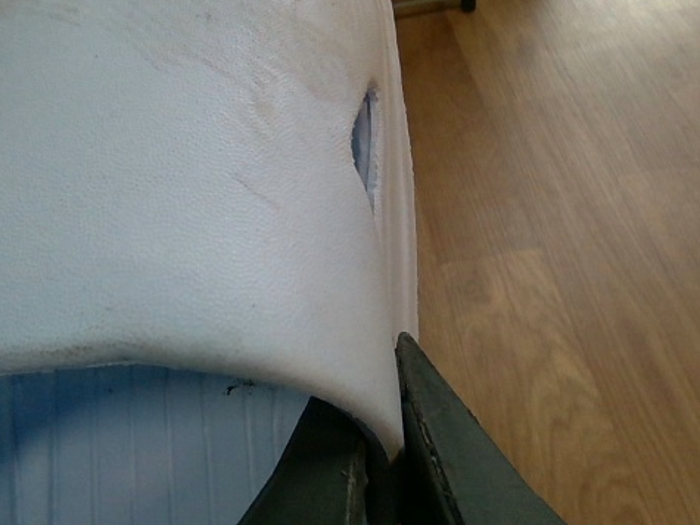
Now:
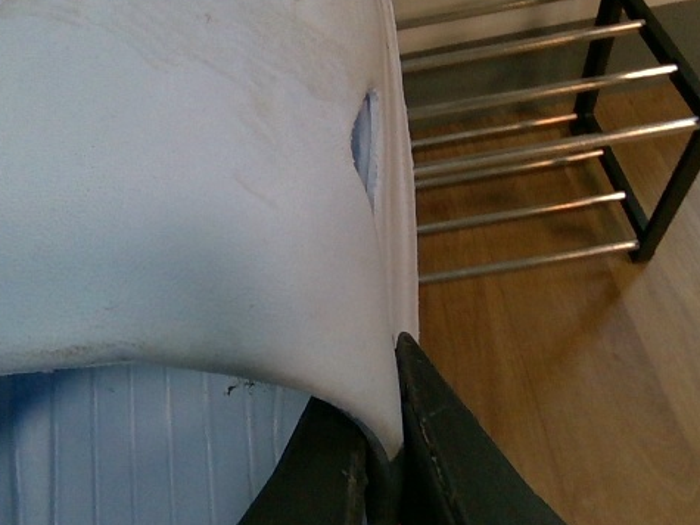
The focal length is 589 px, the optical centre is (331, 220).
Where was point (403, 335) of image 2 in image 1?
on the gripper
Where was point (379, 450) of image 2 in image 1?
on the gripper
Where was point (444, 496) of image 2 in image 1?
on the gripper
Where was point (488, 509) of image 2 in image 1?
on the gripper
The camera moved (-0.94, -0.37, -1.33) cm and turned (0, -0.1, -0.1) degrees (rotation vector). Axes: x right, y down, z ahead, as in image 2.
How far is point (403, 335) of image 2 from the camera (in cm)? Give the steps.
In image 1: it moves with the camera, so can't triangulate
Depth: about 8.7 cm
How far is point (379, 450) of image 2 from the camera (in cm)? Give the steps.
In image 1: it moves with the camera, so can't triangulate
Depth: about 7.3 cm
